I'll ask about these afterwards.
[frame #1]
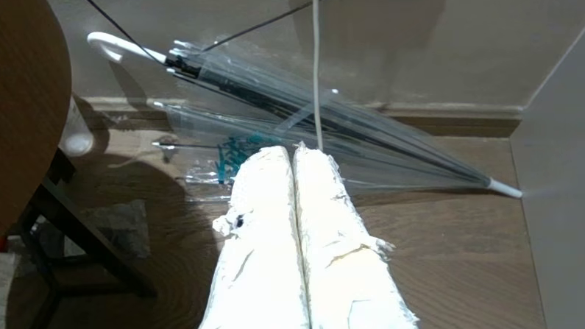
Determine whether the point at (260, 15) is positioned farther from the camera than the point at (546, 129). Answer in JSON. {"estimate": false}
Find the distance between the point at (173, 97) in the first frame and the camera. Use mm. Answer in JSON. {"estimate_mm": 790}
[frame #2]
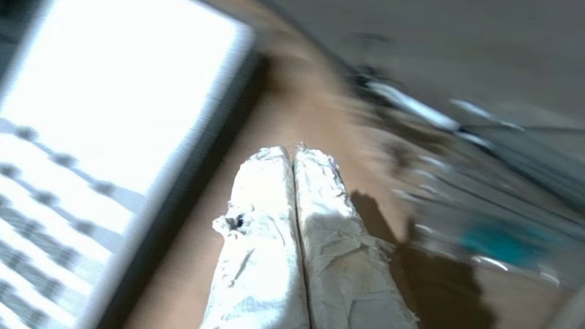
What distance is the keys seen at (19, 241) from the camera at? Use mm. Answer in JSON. {"estimate_mm": 192}
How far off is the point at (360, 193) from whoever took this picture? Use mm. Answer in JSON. {"estimate_mm": 212}
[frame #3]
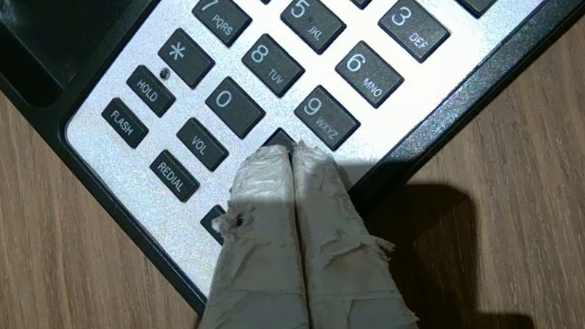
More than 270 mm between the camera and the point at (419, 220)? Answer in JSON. {"estimate": false}
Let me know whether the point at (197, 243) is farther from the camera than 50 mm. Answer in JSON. {"estimate": true}
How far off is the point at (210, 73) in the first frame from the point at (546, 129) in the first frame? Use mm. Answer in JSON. {"estimate_mm": 512}
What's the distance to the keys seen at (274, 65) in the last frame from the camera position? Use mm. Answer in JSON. {"estimate_mm": 131}
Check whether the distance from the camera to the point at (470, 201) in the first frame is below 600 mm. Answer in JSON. {"estimate": false}
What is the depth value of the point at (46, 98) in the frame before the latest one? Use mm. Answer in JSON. {"estimate_mm": 192}
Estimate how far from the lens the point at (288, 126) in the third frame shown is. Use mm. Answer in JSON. {"estimate_mm": 130}
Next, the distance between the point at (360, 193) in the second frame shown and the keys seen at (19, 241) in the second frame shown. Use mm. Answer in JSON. {"estimate_mm": 150}
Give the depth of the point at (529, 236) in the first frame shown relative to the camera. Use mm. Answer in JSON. {"estimate_mm": 787}
